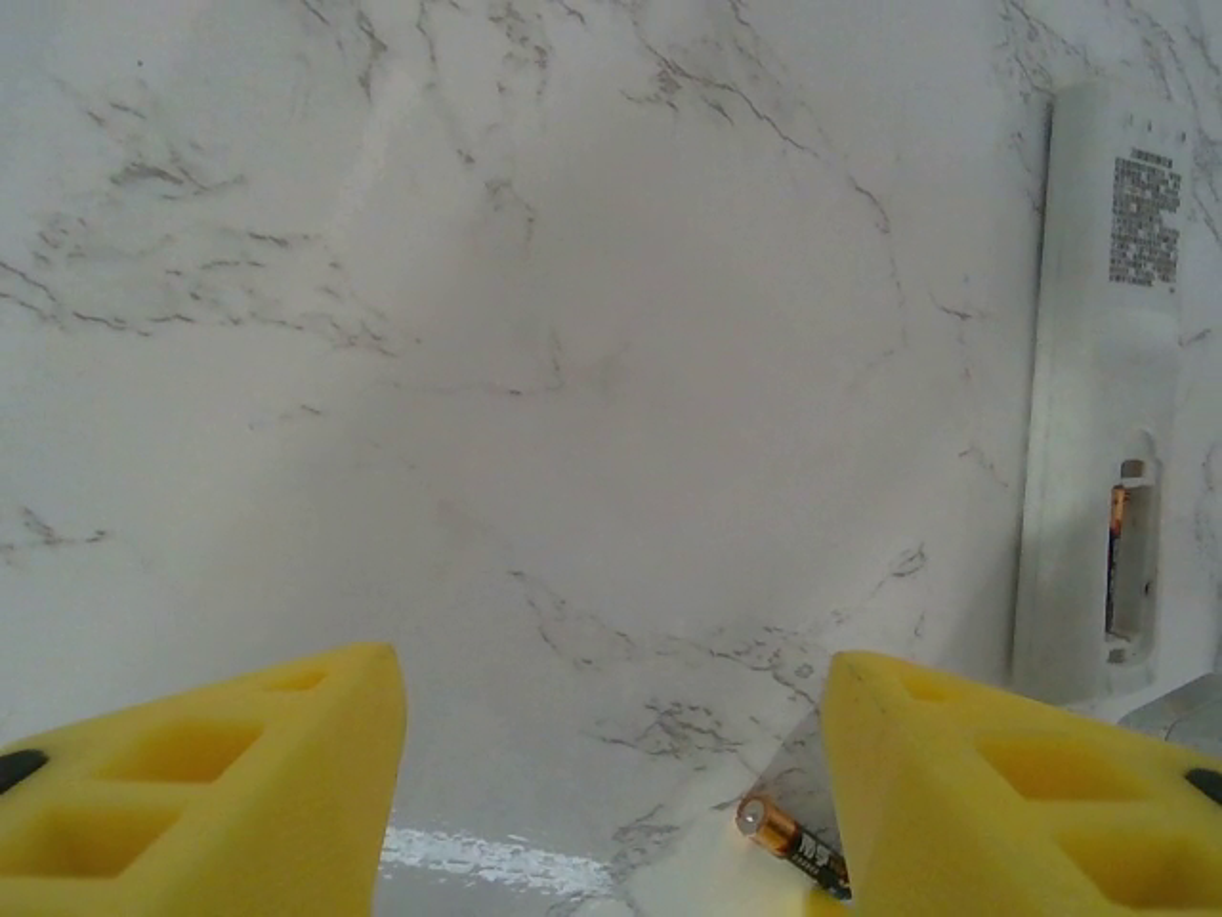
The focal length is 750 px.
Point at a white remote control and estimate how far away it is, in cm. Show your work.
Position in the image: (1121, 148)
Endpoints: (1081, 700), (1125, 94)
Size in the image = sqrt((1125 - 1081)^2 + (700 - 94)^2) = 608 px
Actual size ≈ 17.2 cm
Distance = focal length * actual size / size in the image = 750 * 17.2 / 608 = 21.2 cm
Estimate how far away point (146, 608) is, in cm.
12.9
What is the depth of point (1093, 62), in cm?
22.5
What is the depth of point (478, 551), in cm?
15.4
